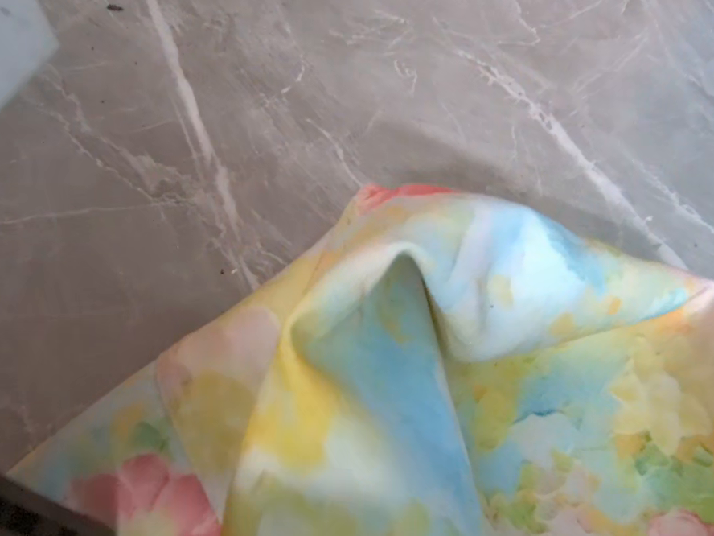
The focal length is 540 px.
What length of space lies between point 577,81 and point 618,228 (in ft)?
0.194

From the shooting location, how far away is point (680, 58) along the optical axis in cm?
20.5

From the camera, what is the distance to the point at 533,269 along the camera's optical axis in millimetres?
125

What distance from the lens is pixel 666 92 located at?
0.653 feet

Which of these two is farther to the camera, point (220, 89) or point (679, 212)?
point (220, 89)

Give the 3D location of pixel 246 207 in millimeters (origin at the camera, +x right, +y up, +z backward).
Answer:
(-36, 18, -185)

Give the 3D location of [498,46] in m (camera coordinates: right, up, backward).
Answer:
(0.056, 0.080, -0.209)

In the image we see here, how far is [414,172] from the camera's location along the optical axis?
7.41 inches

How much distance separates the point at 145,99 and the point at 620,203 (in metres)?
0.170

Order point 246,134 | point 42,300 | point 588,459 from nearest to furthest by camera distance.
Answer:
1. point 588,459
2. point 42,300
3. point 246,134

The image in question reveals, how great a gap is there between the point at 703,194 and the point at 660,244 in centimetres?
2.7

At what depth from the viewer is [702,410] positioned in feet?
0.430

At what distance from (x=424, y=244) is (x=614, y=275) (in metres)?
0.055

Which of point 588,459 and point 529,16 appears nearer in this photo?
point 588,459

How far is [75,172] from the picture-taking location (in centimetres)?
19.2

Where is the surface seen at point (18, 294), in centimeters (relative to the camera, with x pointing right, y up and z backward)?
(-10.1, -0.8, -17.6)

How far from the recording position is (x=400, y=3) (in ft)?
0.717

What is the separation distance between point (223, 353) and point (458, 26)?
15.1 centimetres

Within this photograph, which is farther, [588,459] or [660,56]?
[660,56]

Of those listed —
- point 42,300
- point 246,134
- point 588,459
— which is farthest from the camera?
point 246,134

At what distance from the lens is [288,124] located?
0.648ft

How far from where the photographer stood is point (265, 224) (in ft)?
0.597
